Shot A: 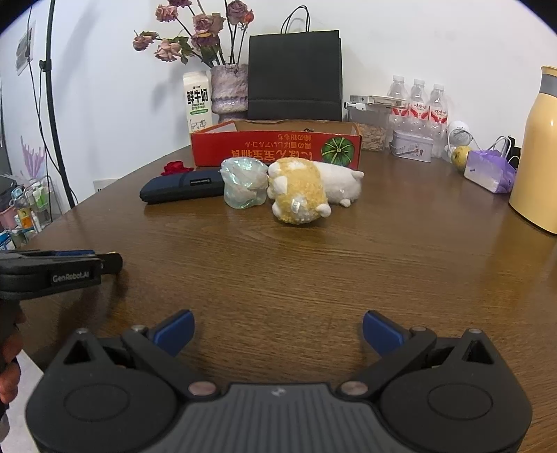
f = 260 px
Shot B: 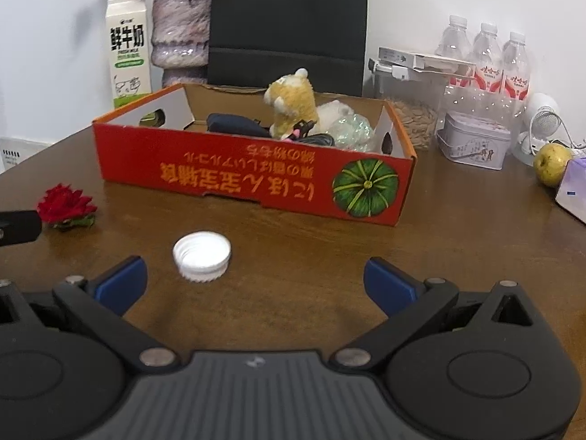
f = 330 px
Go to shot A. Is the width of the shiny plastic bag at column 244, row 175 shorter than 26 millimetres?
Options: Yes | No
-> No
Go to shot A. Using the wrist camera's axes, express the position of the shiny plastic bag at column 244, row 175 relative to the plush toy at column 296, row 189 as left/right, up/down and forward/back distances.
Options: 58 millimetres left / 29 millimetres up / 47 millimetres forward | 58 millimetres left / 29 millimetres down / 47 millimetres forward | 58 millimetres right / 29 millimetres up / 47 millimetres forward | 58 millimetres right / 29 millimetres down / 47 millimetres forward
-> 58 millimetres left / 29 millimetres up / 47 millimetres forward
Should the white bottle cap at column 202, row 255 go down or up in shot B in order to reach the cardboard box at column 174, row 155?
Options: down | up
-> up
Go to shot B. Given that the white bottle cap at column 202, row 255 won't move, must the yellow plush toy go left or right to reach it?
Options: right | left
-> left
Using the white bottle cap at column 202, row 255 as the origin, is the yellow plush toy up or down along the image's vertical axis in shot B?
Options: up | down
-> up
